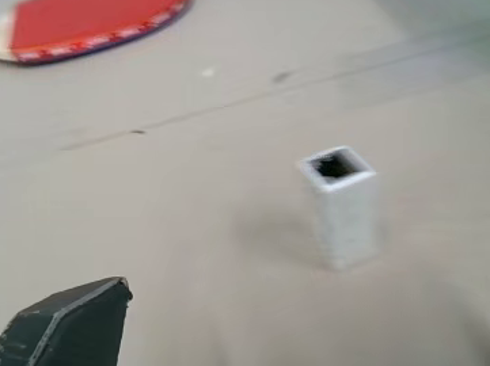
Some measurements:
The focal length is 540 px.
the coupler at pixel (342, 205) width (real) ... 1.8 cm.
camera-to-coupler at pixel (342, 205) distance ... 15.8 cm.
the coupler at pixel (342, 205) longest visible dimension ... 3.7 cm.
